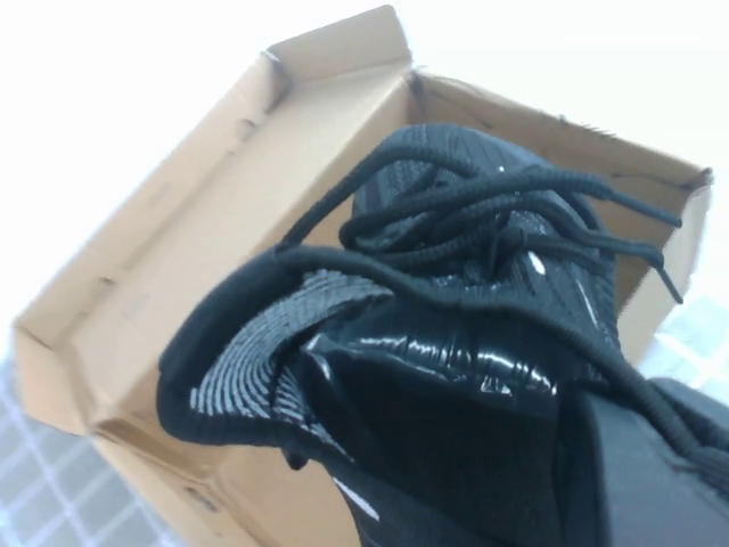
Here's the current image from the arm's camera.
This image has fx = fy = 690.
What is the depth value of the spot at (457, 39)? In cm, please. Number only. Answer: 65.0
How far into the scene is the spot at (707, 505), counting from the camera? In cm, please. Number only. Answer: 7.1
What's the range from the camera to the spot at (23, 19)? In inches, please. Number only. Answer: 18.2
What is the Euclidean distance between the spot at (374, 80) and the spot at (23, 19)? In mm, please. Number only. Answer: 238
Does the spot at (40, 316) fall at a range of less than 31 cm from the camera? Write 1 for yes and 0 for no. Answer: 0
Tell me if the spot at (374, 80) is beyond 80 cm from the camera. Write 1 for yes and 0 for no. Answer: 0
